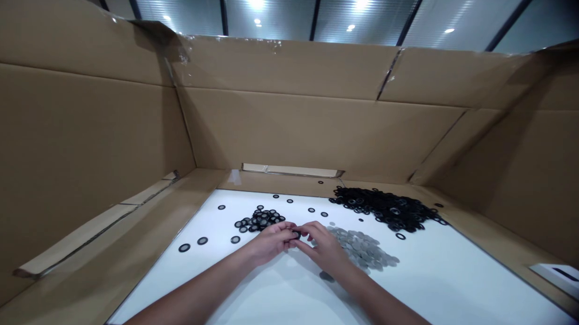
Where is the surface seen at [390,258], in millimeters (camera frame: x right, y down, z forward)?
(246, 316, 369)

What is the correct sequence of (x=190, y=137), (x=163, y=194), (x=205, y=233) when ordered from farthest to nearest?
(x=190, y=137) > (x=163, y=194) > (x=205, y=233)

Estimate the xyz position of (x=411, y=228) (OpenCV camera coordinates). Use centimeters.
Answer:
(38.2, 27.8, 48.3)

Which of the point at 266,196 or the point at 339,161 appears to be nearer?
the point at 266,196

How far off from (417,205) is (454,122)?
43.2cm

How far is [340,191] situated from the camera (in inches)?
24.74

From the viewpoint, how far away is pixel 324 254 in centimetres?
27.7

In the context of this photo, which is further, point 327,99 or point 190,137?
point 190,137

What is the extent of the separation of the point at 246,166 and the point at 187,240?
0.498 meters

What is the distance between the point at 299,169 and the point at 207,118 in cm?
53.4

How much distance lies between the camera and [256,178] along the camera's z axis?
0.677m

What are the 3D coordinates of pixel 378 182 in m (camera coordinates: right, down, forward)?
(0.450, 0.141, 0.784)

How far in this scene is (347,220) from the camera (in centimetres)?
48.5

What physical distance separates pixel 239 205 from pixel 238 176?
0.725 ft

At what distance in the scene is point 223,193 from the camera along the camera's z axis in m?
0.546

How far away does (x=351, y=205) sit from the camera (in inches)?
21.89

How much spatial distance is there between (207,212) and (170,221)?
99 millimetres

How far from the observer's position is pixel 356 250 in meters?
0.370

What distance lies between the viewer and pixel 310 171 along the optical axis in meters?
0.817

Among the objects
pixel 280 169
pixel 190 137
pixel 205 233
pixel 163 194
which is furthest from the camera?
pixel 280 169

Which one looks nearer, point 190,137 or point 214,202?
point 214,202

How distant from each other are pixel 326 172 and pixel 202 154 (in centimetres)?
63.9

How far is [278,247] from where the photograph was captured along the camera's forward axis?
323 mm
